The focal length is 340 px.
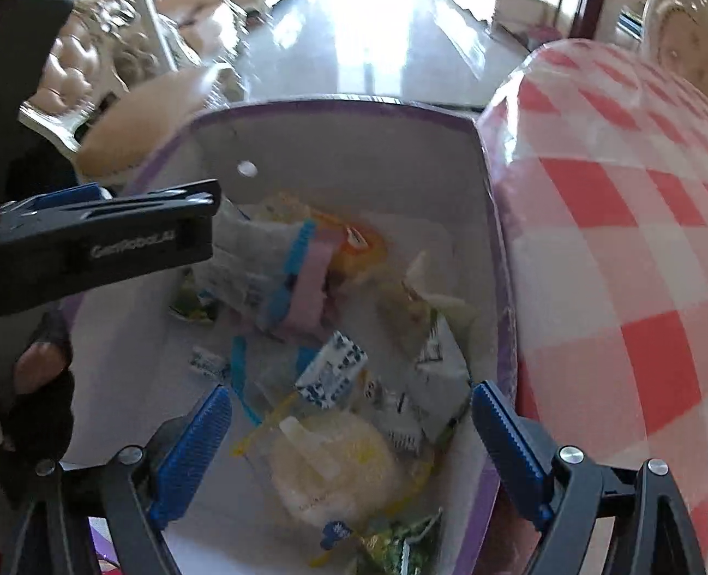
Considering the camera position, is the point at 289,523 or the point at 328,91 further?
the point at 328,91

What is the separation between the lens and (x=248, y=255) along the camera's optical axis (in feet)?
0.71

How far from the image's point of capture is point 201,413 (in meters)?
0.09

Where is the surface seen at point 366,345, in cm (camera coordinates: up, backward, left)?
(-4.4, -25.4, -0.9)

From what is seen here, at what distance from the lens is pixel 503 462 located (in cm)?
8.0

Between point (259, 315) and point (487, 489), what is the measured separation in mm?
177

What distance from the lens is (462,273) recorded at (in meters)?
0.26

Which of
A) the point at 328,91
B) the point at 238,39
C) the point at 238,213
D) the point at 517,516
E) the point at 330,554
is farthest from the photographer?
the point at 238,39

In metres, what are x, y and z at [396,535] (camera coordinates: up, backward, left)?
(-0.128, -0.139, -0.022)

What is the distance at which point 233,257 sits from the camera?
0.716ft

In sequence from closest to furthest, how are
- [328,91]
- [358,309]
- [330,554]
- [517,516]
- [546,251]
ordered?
[517,516], [546,251], [330,554], [358,309], [328,91]

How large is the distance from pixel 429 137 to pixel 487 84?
1914mm

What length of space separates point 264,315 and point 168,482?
168mm

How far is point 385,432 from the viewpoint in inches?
8.20

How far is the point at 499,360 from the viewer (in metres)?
0.14

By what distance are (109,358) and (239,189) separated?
0.696 feet

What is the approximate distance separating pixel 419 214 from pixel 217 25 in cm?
211.9

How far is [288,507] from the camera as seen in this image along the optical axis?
0.510 ft

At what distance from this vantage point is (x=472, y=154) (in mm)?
222

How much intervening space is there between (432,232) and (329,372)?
0.19 meters

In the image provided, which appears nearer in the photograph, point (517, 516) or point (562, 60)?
point (517, 516)

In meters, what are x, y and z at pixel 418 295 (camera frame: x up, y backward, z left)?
(-0.005, -0.227, -0.044)
